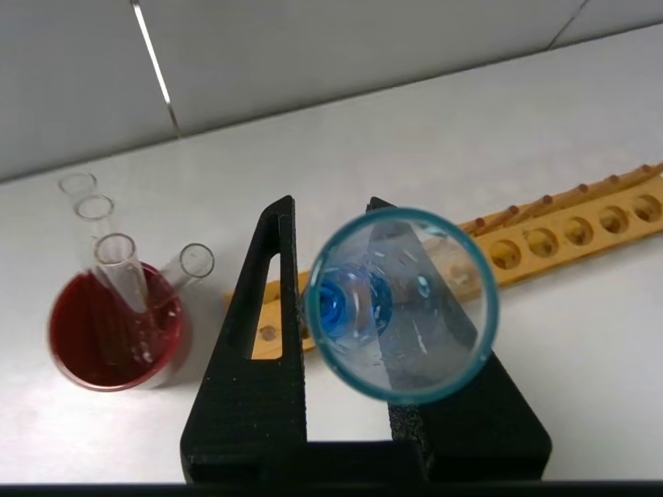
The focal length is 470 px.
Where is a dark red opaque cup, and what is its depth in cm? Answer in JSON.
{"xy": [89, 340], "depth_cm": 32.0}
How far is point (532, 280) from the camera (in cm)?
40.9
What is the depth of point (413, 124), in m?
0.453
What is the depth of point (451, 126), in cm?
45.4
